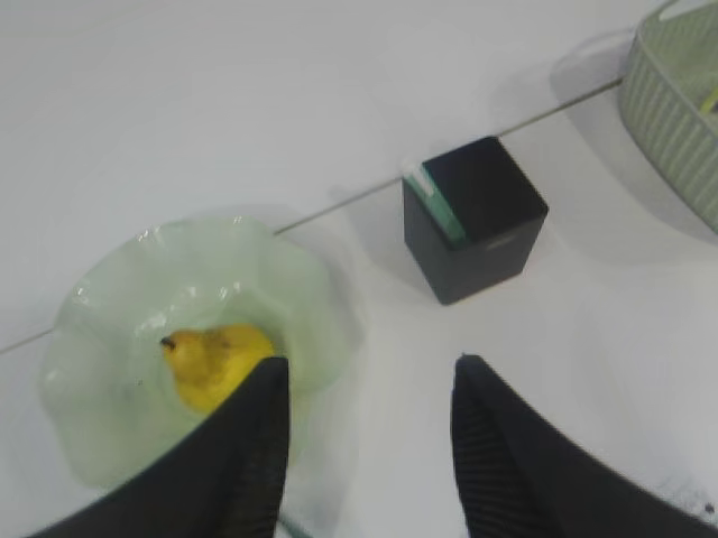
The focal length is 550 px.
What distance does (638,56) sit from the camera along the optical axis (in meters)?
0.44

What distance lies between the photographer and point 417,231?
1.346 ft

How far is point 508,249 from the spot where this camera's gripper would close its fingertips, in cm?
28.2

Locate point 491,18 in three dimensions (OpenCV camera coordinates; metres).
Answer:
(0.139, -0.244, 0.582)

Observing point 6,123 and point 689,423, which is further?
point 6,123

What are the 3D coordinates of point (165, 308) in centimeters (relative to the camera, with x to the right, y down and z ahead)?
(-15.8, 4.7, 45.2)

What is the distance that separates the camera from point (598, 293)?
43.6 centimetres

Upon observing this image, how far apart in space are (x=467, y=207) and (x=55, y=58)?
1.661 ft

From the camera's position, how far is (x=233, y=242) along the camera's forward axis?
44.1cm

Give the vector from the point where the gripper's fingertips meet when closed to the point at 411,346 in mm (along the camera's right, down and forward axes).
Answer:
(38, 43, 309)

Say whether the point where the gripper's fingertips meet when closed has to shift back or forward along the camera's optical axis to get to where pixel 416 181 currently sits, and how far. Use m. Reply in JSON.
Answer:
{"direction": "forward", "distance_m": 0.259}

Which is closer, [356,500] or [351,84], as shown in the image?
[356,500]

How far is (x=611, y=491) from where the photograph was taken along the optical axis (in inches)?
2.80

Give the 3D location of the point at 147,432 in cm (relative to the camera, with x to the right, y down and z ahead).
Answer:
(-15.6, 13.3, 40.9)

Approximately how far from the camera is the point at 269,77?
0.57m

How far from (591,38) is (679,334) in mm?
310

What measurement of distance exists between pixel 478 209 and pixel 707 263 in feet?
0.70

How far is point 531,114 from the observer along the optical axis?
0.52m

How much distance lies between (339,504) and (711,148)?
364mm

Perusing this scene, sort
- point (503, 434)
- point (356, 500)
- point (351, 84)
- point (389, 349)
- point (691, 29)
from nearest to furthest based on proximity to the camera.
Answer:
point (503, 434) → point (356, 500) → point (389, 349) → point (691, 29) → point (351, 84)

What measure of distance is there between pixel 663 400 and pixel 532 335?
9.8 cm

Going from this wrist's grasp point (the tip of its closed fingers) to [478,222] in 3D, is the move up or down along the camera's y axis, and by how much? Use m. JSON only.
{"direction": "up", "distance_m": 0.050}

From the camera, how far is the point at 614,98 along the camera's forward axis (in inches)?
20.49

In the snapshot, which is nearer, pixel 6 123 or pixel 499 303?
pixel 499 303

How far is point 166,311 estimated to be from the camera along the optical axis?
17.81 inches

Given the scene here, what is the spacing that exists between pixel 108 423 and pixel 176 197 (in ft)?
0.68

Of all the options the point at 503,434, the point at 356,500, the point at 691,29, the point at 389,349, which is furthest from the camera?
the point at 691,29
